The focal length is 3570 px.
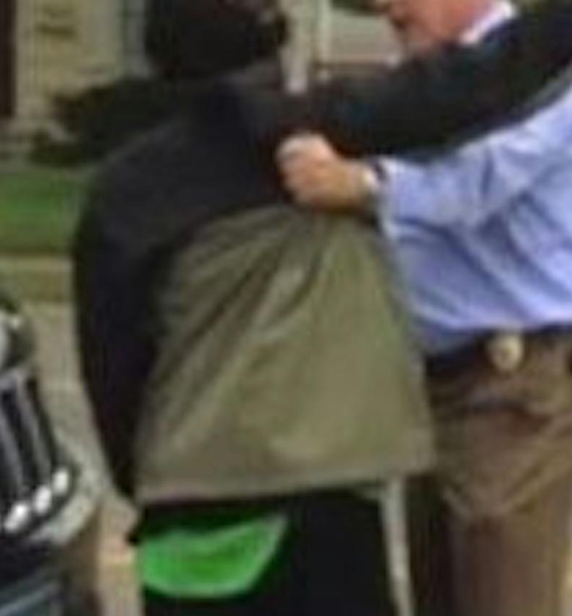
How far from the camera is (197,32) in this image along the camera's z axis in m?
4.99

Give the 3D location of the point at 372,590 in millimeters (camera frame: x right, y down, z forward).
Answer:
(125, 406, 5137)

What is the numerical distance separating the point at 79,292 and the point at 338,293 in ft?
1.22

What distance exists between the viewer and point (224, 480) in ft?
16.5

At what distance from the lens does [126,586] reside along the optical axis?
9048 mm

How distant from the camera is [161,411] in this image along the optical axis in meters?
5.09

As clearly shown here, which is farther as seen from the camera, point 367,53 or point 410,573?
point 367,53

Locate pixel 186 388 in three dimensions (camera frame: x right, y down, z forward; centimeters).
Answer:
(-14, 11, 506)

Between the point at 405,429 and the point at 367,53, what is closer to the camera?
the point at 405,429

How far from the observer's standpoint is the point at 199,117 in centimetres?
507

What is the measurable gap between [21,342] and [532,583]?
105 centimetres

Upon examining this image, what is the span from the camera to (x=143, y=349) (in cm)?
509

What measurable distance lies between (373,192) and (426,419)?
344 millimetres

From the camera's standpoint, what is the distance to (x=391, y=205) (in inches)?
204

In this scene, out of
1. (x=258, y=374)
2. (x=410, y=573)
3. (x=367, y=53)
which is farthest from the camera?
(x=367, y=53)

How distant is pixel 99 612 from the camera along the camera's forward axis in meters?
6.26

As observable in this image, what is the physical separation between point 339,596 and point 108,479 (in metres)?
0.98

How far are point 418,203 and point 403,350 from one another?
270 millimetres

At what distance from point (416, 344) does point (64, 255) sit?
1729cm

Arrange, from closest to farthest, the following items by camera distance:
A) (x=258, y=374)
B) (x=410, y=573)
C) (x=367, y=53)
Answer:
(x=258, y=374)
(x=410, y=573)
(x=367, y=53)

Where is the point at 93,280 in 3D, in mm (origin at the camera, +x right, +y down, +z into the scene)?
(-274, -38, 5075)

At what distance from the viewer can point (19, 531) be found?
5.71 meters

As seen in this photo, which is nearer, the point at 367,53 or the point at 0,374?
the point at 0,374
